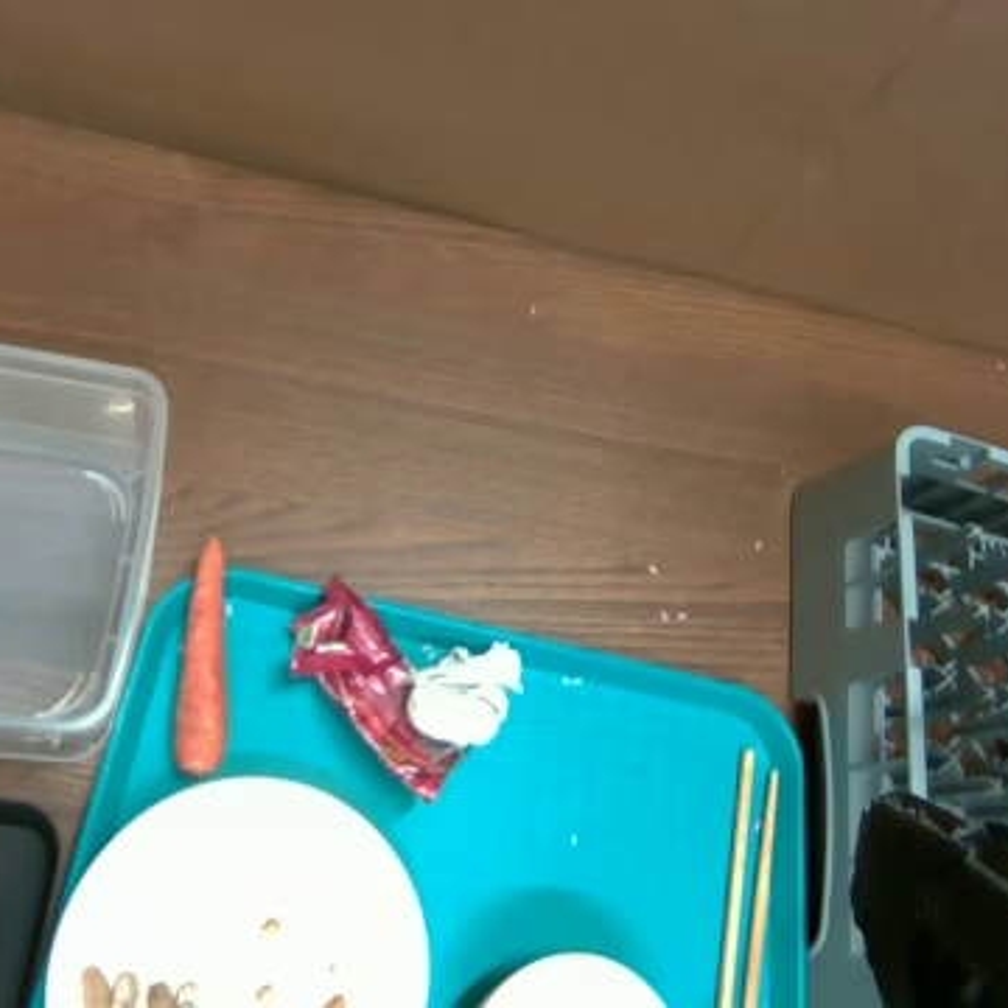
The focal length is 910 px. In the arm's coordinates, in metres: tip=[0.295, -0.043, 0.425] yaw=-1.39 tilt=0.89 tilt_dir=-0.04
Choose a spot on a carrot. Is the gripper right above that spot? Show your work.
Carrot: pixel (203, 712)
Where the gripper would land: (206, 881)
Gap right in the picture ≈ -0.011 m
Gap up in the picture ≈ 0.083 m
Picture right, in the arm's axes = (cos(yaw), sin(yaw)) = (cos(-1.39), sin(-1.39)) = (0.180, -0.984)
Picture up, in the arm's axes = (-sin(yaw), cos(yaw)) = (0.984, 0.180)
Move = gap right * picture right + gap up * picture up = -0.011 * (0.180, -0.984) + 0.083 * (0.984, 0.180) = (0.080, 0.026) m
New position = tip + move = (0.295, -0.043) + (0.080, 0.026) = (0.375, -0.017) m
Distance to move = sqrt(0.080^2 + 0.026^2) = 0.084 m
Lined up (within 0.02 m)? 0.084 >= 0.02, so no
